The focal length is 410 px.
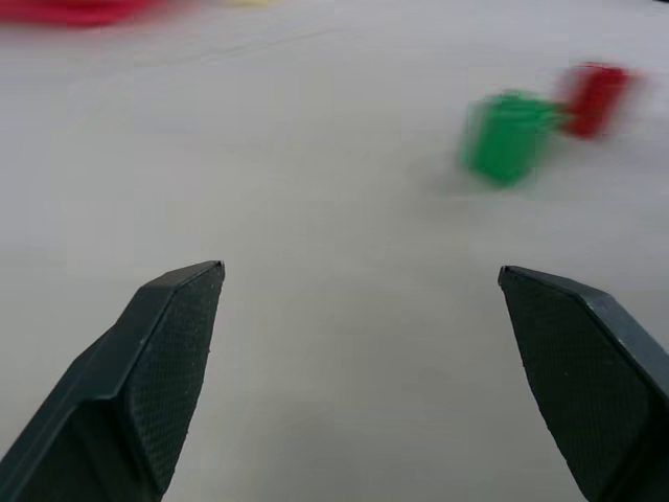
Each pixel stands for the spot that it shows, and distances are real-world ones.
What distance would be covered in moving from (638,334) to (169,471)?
80 millimetres

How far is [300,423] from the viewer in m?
0.092

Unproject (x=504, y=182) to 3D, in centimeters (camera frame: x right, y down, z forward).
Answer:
(9.2, -3.8, 22.3)

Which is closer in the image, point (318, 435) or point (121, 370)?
point (121, 370)

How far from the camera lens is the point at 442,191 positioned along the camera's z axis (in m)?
0.215

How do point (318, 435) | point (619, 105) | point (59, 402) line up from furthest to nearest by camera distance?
point (619, 105)
point (318, 435)
point (59, 402)

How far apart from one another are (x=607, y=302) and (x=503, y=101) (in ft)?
0.552

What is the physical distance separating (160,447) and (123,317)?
22 mm

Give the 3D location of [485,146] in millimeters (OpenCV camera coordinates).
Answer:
(81, -57, 220)

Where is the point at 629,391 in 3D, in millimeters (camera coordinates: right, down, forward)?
(44, 21, 61)

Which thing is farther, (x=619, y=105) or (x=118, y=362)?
(x=619, y=105)

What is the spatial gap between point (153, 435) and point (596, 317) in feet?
0.244

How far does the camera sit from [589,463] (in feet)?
0.220

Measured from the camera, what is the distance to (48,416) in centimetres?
5.5

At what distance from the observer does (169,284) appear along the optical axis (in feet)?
0.246

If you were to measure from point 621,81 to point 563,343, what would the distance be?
0.252m

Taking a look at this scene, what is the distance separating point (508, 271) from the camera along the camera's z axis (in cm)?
9.9

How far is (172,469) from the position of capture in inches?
2.75

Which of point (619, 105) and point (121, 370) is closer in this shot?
point (121, 370)

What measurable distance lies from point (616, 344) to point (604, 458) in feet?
0.060

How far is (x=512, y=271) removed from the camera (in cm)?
9.7

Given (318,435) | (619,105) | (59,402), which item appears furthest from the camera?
(619,105)

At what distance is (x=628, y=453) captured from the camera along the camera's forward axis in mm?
60
